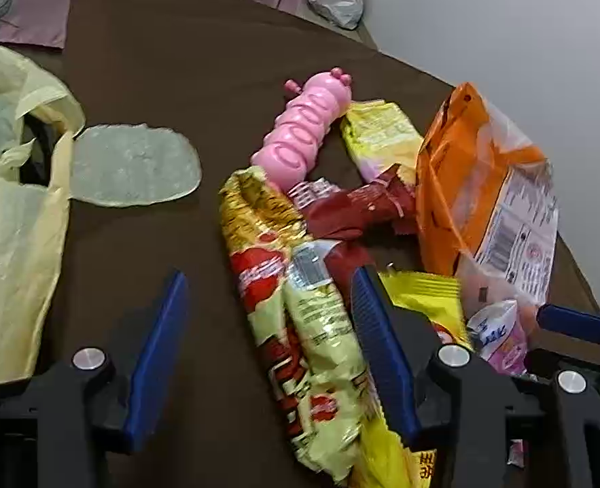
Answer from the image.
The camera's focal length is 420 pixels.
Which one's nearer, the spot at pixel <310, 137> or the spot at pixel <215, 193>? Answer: spot at pixel <215, 193>
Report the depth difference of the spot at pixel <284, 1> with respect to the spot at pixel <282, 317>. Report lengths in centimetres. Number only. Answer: 35.3
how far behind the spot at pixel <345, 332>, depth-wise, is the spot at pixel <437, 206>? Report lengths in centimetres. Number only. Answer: 7.4
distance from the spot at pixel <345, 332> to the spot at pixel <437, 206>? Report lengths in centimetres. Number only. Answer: 11.1
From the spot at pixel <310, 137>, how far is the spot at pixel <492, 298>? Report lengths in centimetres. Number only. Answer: 14.6
